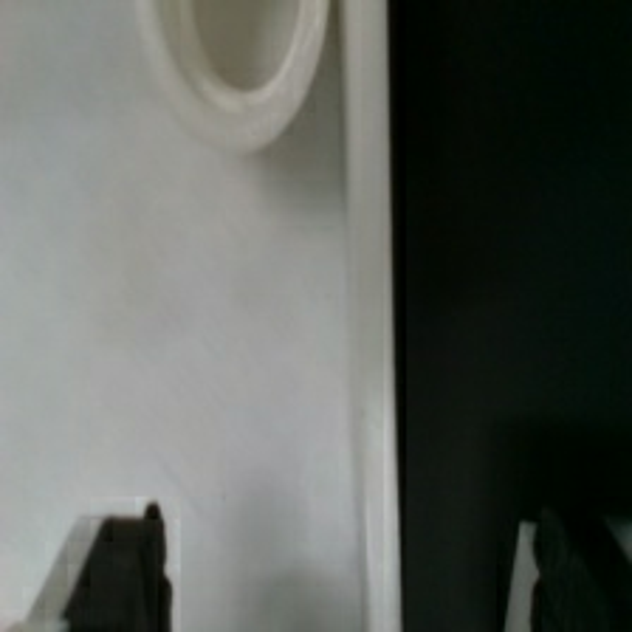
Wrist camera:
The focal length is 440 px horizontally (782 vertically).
measured depth of the spot at pixel (334,596) - 12 cm
measured depth of the spot at pixel (134,153) - 10 cm
measured depth of the spot at pixel (574,345) - 11 cm
measured depth of the spot at pixel (170,80) - 8 cm
measured depth of the spot at pixel (585,49) - 10 cm
measured depth of the spot at pixel (565,83) - 10 cm
direct distance the spot at pixel (134,153)–the spot at pixel (565,83) - 10 cm
